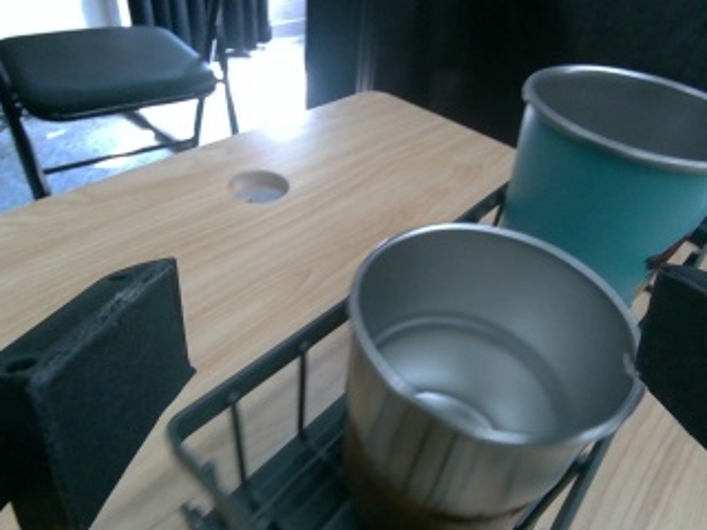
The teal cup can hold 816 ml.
**For point <328, 504> and point <361, 96>, whose distance to the camera is larger?**
point <361, 96>

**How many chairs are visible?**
There is one chair visible.

**Need to know if point <482, 162> is further from the camera than point <370, 383>. Write 1 for yes and 0 for no.**
1

**How far away does the spot seen at <489, 365> sit from the point where this was shot?**
18.3 centimetres

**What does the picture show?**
A silver metal cup and a teal cup stand in a dark wire rack on a wooden table, with a black chair in the background and dark gripper fingers at the edges.

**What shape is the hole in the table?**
Round

**What distance is point <436, 60> from the camera at?**
146.9 centimetres

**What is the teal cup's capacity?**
816 ml

